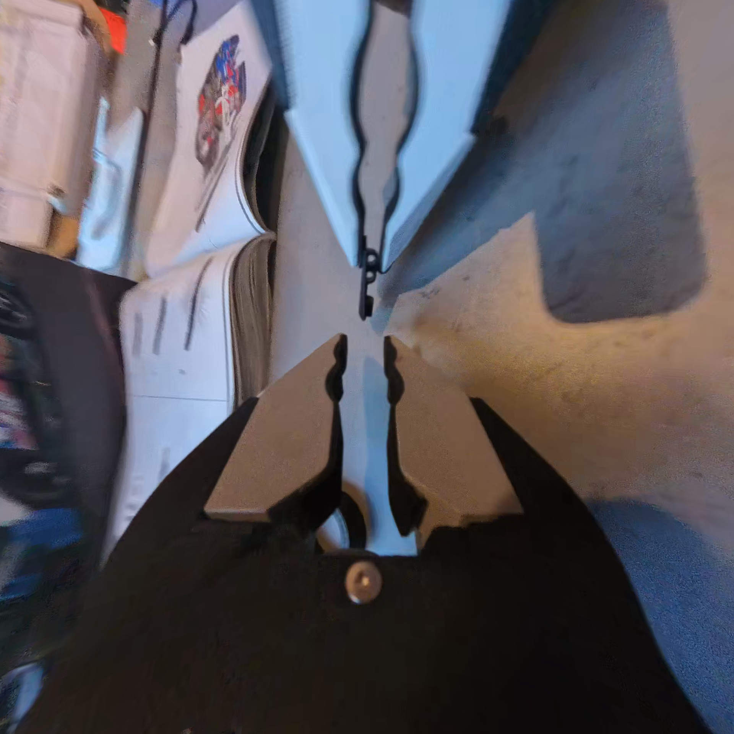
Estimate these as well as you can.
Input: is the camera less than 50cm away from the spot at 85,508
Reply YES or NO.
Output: YES
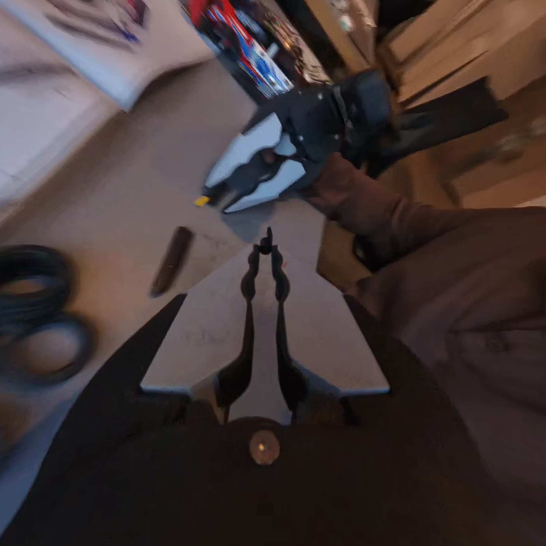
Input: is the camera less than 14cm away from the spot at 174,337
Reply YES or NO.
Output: YES
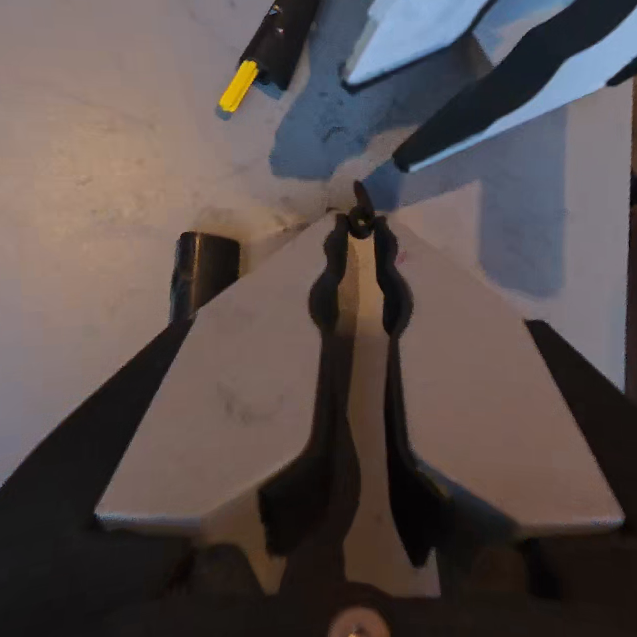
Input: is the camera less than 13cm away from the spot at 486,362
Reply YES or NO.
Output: YES
